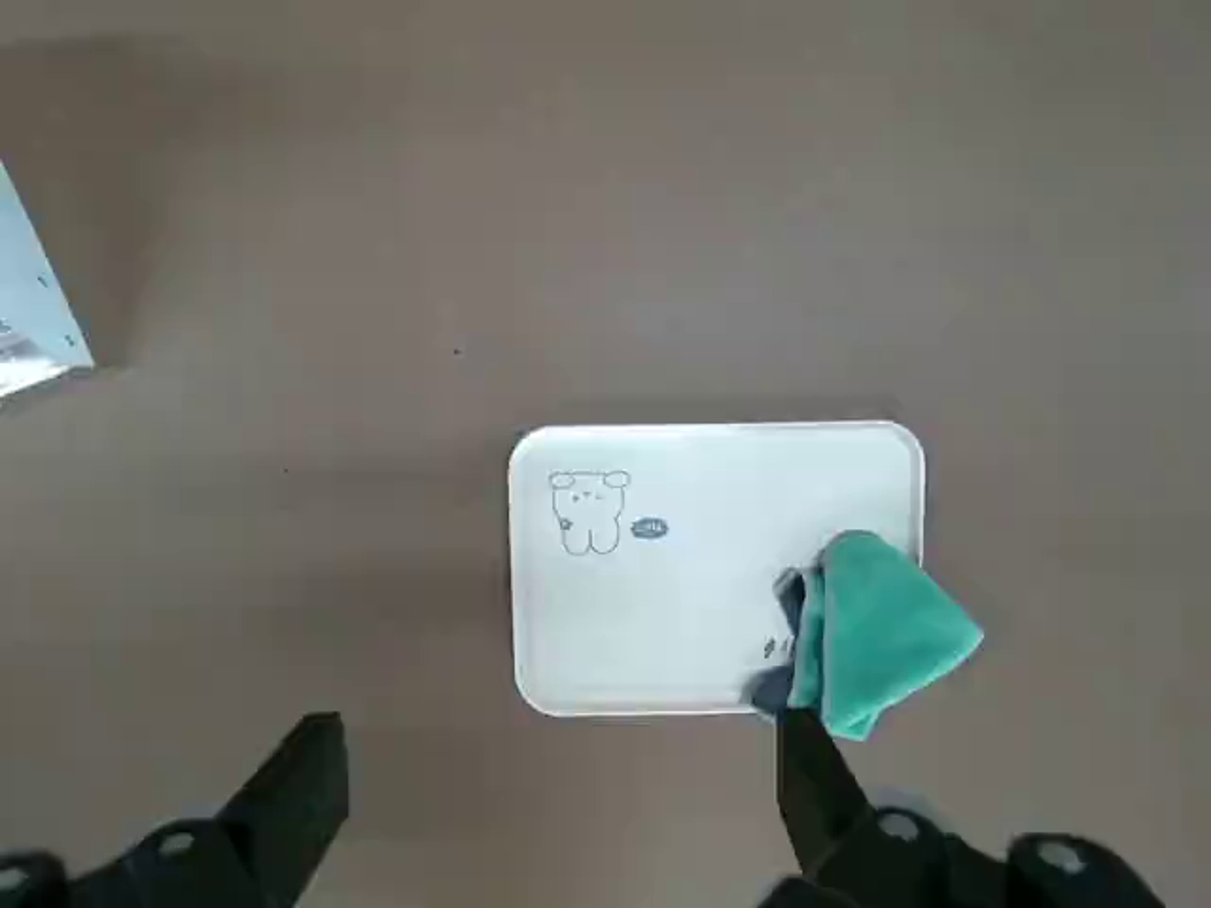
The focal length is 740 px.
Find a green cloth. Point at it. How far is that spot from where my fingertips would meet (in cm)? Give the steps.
Where the fingertips would meet: pixel (567, 713), depth: about 15.6 cm
Green cloth: pixel (880, 628), depth: about 51.8 cm
Forward = object depth - fingertip depth = 51.8 - 15.6 = 36.2 cm
Right of the fingertips: about 20.2 cm
Down from the fingertips: about 6.7 cm
Total distance = sqrt(forward^2 + right^2 + down^2) = sqrt(36.2^2 + 20.2^2 + 6.7^2) = 42.0 cm
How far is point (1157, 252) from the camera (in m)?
0.536
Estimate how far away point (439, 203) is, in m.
0.528
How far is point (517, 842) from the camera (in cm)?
57.3
